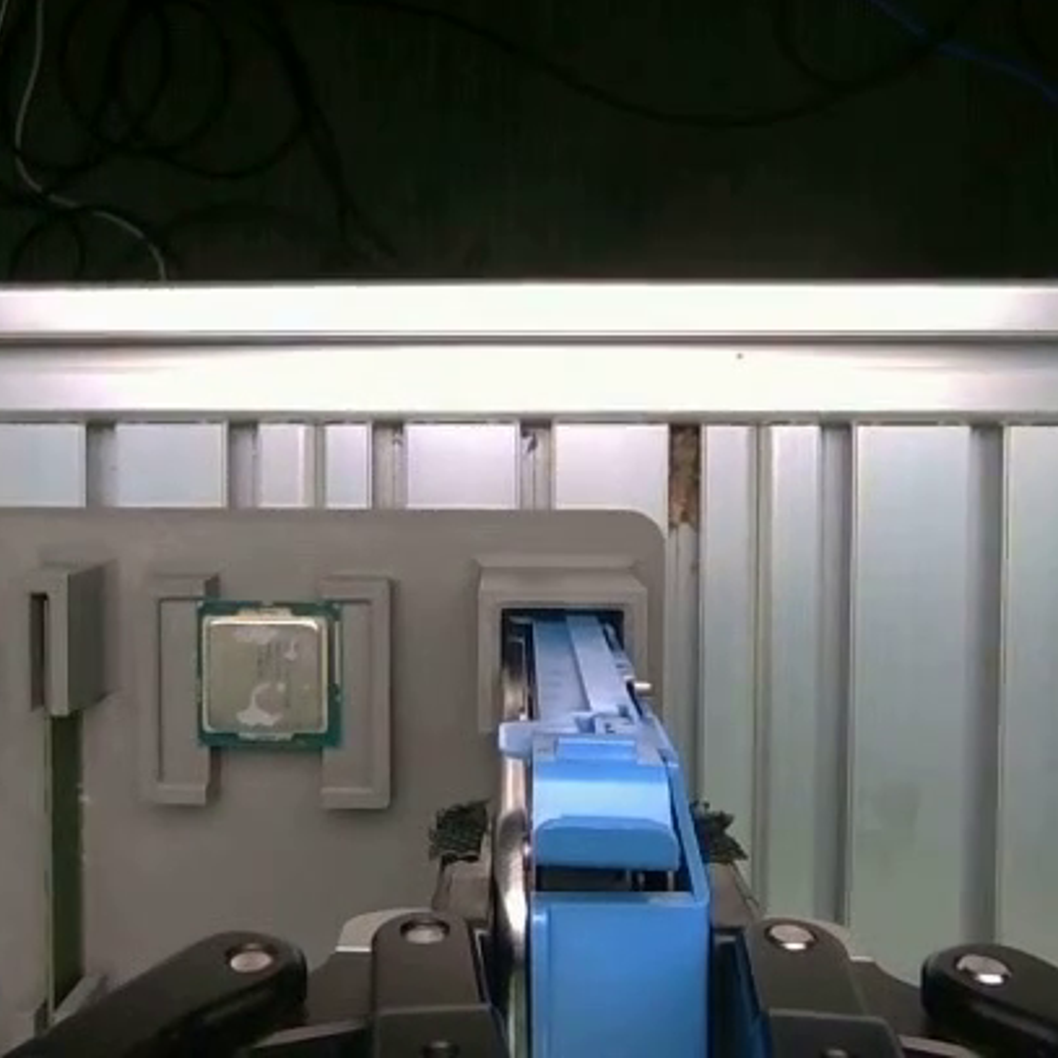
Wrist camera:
> How wide is the chip @ <269, 677>, so I know how far to open the claw?
0.037 meters
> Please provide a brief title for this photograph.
Robotic Gripper at a Computer-Parts Fixture
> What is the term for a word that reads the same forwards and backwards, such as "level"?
A palindrome
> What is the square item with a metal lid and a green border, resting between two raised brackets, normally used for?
It is a computer processor, normally used to carry out a computer's instructions and calculations.
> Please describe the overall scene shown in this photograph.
A black gripper holds a bright blue part with a metallic side, its far end at a rectangular opening in a grey fixture. To the left, a square processor sits between two raised brackets, near a narrow green strip. The fixture rests on a grooved silver metal surface, with loose cables visible in the dark area beyond.
